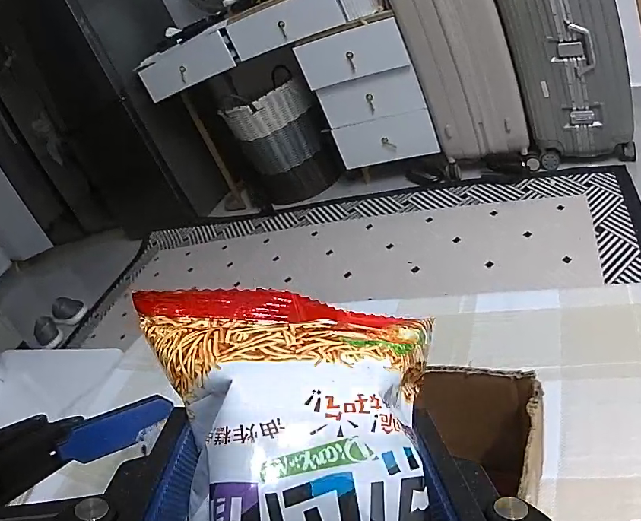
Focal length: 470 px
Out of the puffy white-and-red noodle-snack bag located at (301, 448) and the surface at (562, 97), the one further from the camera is the surface at (562, 97).
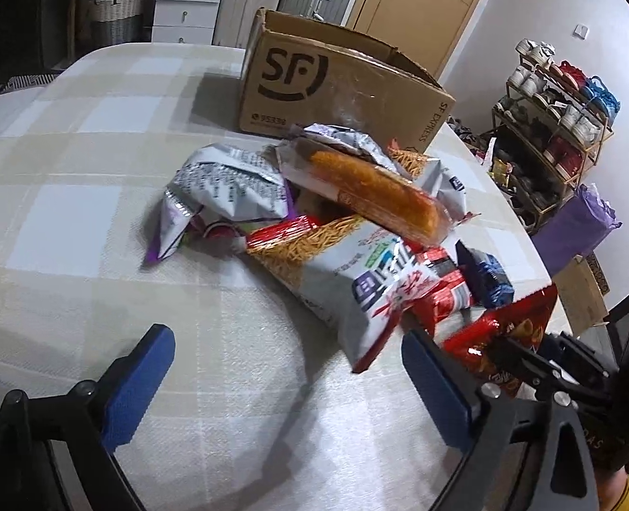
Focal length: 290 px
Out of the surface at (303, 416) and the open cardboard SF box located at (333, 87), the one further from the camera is the open cardboard SF box located at (333, 87).
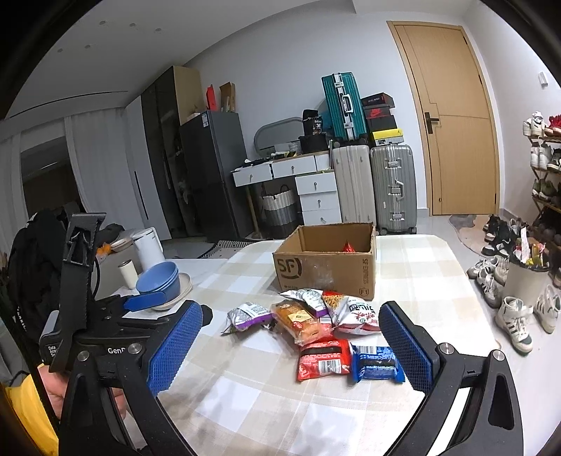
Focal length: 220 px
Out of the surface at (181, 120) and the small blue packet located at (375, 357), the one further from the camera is the surface at (181, 120).
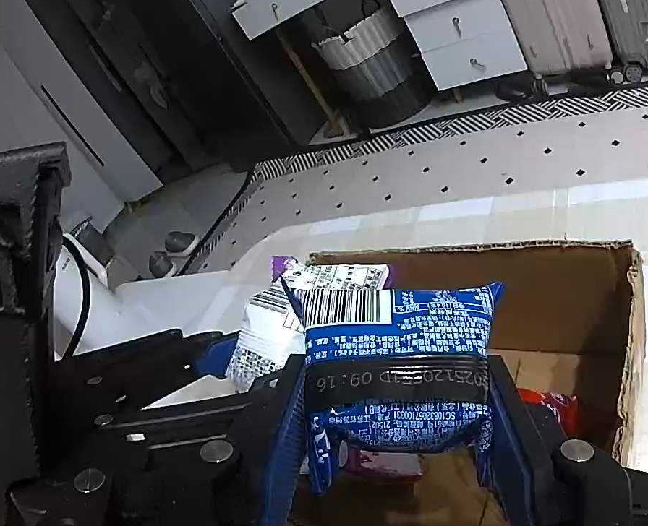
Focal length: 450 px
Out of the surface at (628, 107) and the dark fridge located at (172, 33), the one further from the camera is the dark fridge located at (172, 33).
